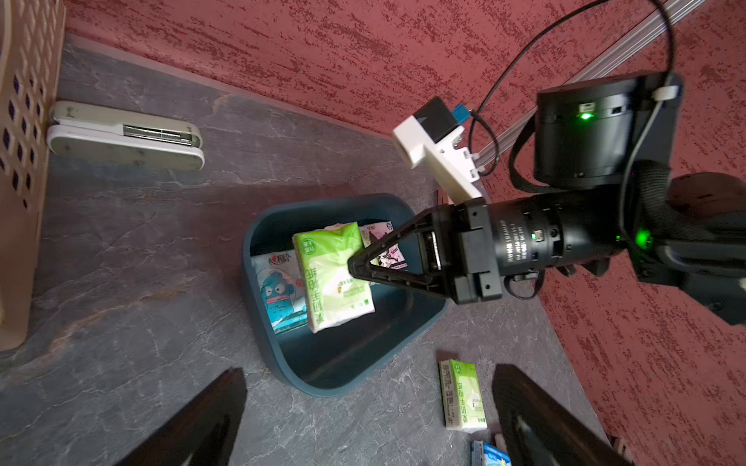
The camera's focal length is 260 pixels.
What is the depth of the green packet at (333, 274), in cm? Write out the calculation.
Actual span ≈ 8.7 cm
Opposite edges: (325, 228), (343, 323)
Span in pixels = √((343 - 325)² + (323 - 228)²) = 97 px
Depth = focal length · actual span / span in pixels = 260 · 8.7 / 97 = 23.3 cm
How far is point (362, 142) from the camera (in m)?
0.495
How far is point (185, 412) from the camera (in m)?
0.072
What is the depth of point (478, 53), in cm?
48.3
